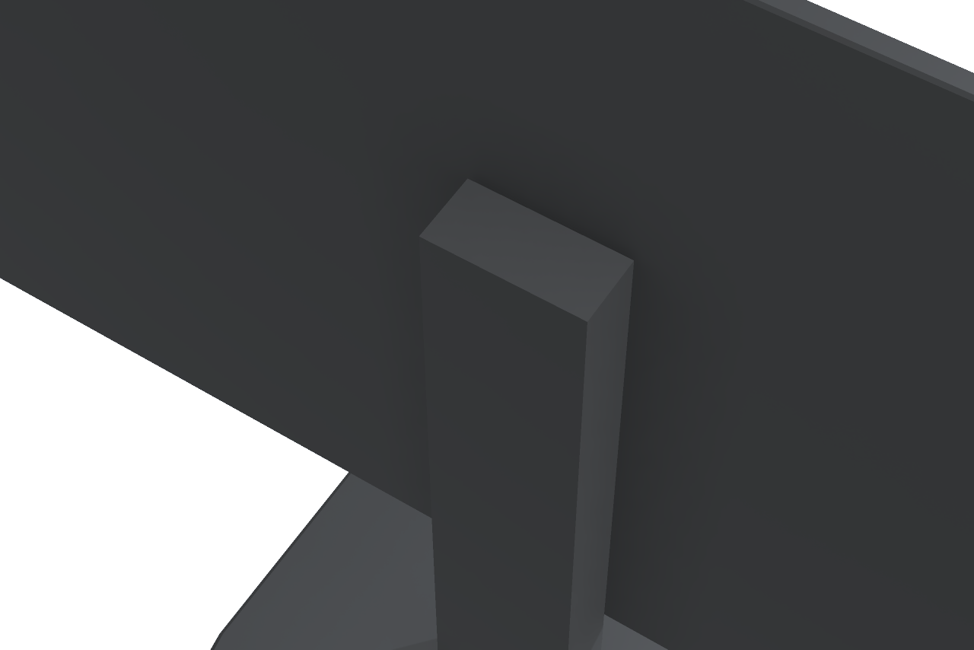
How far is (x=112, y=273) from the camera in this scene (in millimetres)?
799

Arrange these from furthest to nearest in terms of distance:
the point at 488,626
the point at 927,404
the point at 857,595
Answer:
1. the point at 488,626
2. the point at 857,595
3. the point at 927,404

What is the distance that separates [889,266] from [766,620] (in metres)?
0.198

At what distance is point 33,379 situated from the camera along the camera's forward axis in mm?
920

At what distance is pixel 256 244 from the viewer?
0.722 meters

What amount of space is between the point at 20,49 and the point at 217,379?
156 mm

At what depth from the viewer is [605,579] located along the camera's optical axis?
0.745 meters

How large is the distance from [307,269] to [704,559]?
0.160m

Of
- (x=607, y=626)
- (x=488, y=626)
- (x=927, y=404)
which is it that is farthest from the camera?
(x=607, y=626)

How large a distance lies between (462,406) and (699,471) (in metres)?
0.075

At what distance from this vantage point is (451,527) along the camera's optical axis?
0.728 m

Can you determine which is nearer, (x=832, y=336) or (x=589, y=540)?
(x=832, y=336)

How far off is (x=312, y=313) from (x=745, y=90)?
24.5 centimetres

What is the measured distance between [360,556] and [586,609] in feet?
0.473

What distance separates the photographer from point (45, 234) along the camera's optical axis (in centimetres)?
80.8

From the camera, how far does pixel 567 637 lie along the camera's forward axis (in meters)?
0.738

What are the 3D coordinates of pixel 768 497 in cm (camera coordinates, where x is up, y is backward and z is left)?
(-5.2, -65.4, -8.5)

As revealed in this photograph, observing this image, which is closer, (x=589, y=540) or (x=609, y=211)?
(x=609, y=211)

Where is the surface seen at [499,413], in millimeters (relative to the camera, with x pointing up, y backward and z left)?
(-27, -654, -4)

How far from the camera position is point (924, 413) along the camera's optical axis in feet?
1.903

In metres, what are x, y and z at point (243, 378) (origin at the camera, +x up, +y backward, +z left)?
(-0.020, -0.800, 0.089)

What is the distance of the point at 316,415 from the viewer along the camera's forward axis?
0.788 meters

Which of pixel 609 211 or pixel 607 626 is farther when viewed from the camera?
pixel 607 626
